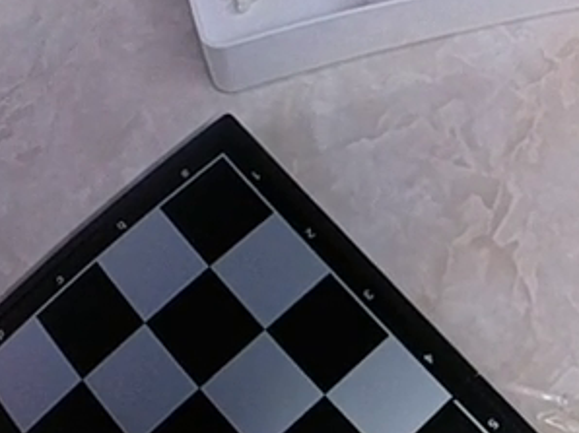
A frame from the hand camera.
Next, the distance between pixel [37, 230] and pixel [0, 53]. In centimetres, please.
9.9
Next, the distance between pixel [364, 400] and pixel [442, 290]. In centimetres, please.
5.7
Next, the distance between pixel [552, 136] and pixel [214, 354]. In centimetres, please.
17.1
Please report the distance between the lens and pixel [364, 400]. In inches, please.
9.2
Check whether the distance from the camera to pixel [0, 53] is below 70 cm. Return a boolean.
True
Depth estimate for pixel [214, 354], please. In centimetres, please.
24.2
